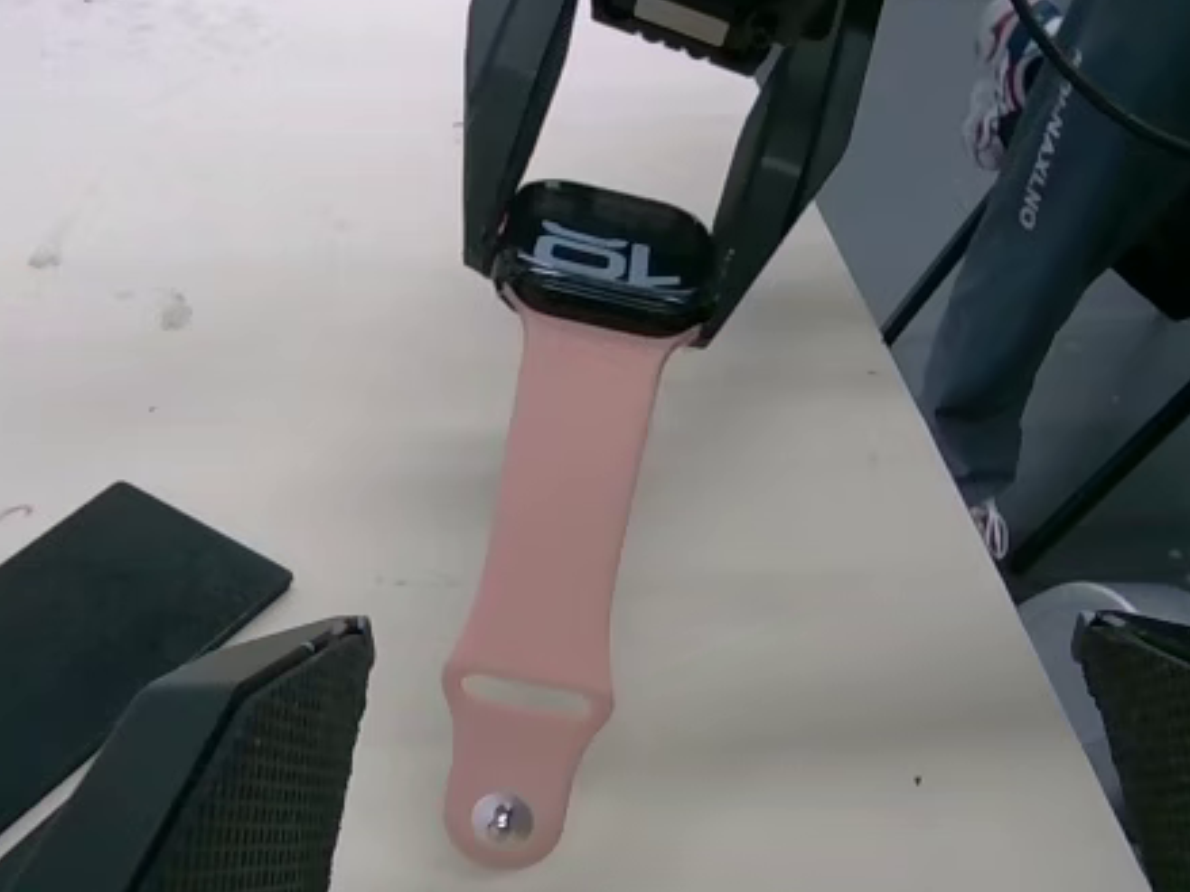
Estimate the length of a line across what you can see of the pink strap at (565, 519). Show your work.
Physical span: about 9.4 cm
Opposite edges: (498, 867), (602, 332)
Apparent span = sqrt((602 - 498)^2 + (867 - 332)^2) = 545 px
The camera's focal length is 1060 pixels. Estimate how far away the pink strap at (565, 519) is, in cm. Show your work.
Distance from the camera = focal length * physical span / apparent span = 1060 * 9.4 / 545 = 18.3 cm
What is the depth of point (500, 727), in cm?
17.6
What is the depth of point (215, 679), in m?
0.077
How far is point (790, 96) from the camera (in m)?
0.176
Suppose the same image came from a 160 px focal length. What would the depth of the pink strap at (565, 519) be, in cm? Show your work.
Distance from the camera = focal length * physical span / apparent span = 160 * 9.4 / 545 = 2.8 cm
